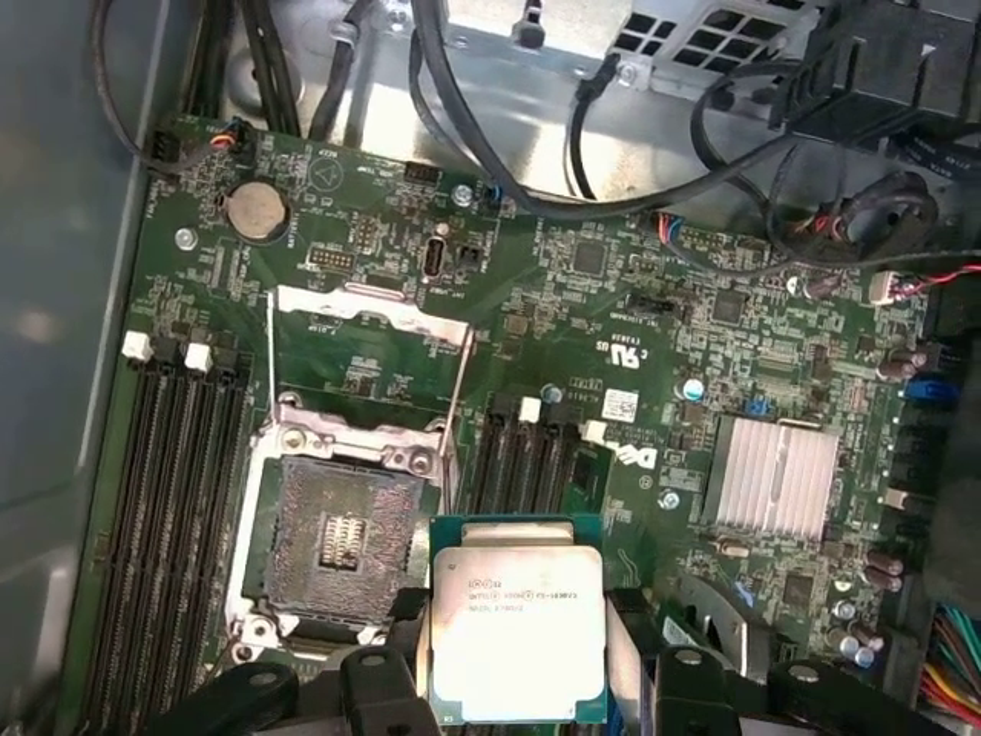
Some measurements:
Since the cpu cover seen at <370, 301> won't move, the silver heatsink must go to the left in the image to meet it.
For the cpu cover seen at <370, 301> versus the silver heatsink in the camera frame, the vertical direction is up.
